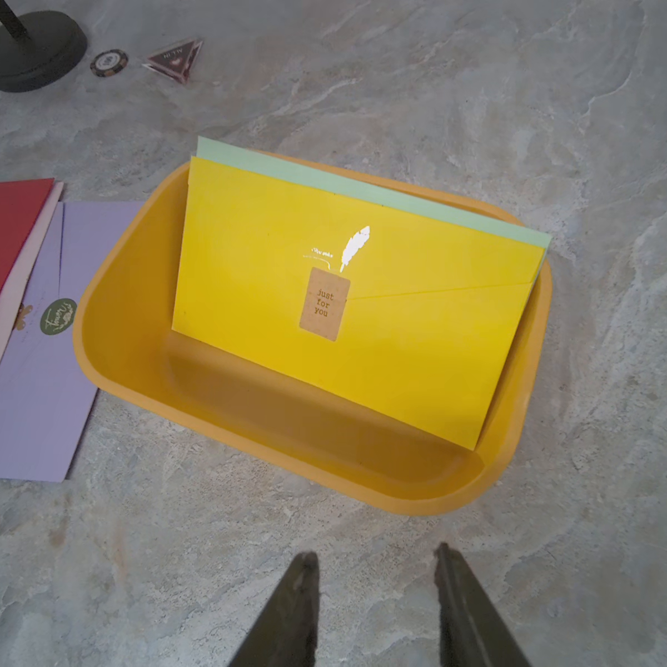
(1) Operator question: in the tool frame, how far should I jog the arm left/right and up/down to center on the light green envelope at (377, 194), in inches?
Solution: 0.1 inches left, 2.7 inches up.
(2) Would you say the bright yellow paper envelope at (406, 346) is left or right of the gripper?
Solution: Right.
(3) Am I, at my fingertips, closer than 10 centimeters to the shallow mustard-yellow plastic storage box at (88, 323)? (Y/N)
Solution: N.
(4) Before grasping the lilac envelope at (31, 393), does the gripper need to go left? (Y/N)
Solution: Y.
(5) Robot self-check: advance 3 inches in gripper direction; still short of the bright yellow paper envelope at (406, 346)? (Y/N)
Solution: Y.
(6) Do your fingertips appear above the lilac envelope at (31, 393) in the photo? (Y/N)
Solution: N.
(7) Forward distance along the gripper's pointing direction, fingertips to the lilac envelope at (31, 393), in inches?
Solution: 6.3 inches.
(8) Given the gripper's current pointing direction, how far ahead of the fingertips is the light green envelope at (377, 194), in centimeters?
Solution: 15.0 centimeters.
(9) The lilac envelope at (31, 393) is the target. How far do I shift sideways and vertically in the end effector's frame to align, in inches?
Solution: 9.7 inches left, 2.1 inches down.
